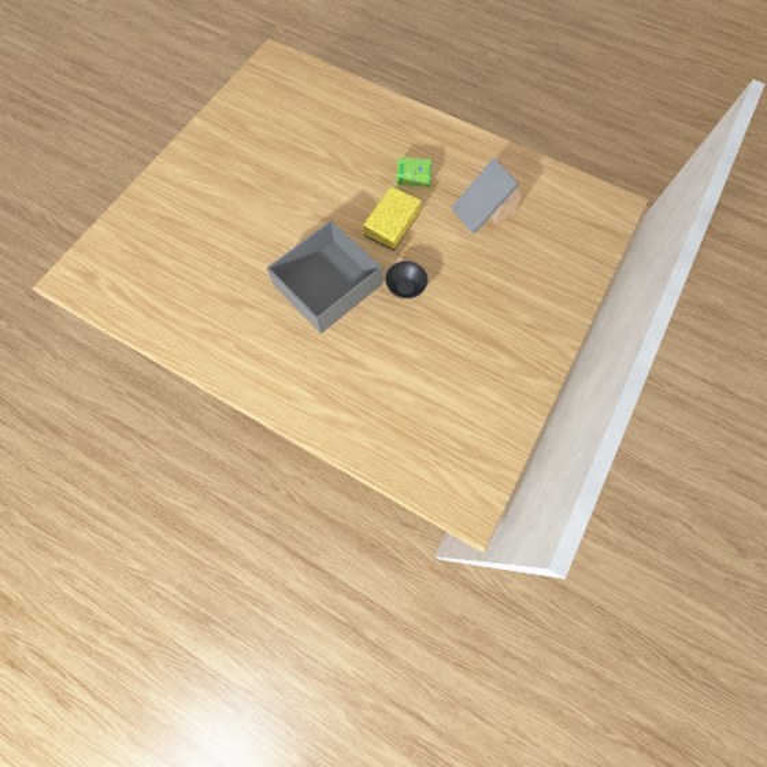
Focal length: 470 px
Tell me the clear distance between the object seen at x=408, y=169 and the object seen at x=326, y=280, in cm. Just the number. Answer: 19.5
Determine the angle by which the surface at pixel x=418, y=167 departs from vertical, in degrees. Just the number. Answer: 90
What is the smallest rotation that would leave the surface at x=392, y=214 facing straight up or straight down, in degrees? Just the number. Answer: 0
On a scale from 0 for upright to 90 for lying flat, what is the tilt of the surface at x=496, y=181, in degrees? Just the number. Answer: 44
